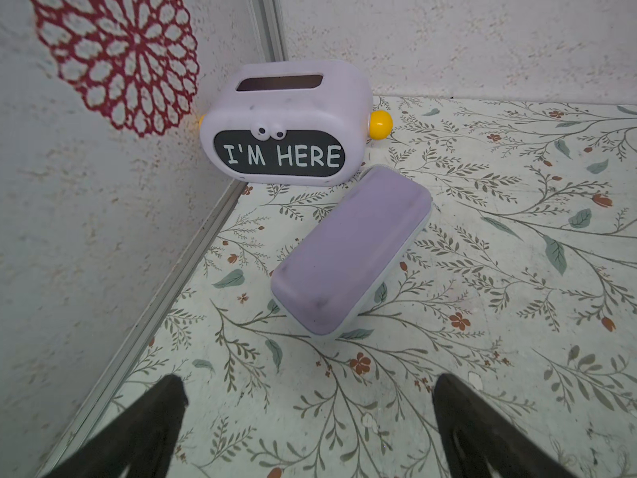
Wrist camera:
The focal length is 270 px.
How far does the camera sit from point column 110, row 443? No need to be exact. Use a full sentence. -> Point column 110, row 443 has a depth from the camera of 0.06 m.
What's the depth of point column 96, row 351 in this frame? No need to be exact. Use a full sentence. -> Along the camera's viewing axis, point column 96, row 351 is 0.27 m out.
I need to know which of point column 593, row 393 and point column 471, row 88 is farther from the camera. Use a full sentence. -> Checking point column 593, row 393 against point column 471, row 88, the farther from the camera turns out to be point column 471, row 88.
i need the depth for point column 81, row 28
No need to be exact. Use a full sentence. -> Point column 81, row 28 lies at roughly 0.21 m from the camera.
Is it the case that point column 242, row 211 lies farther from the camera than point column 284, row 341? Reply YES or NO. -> YES
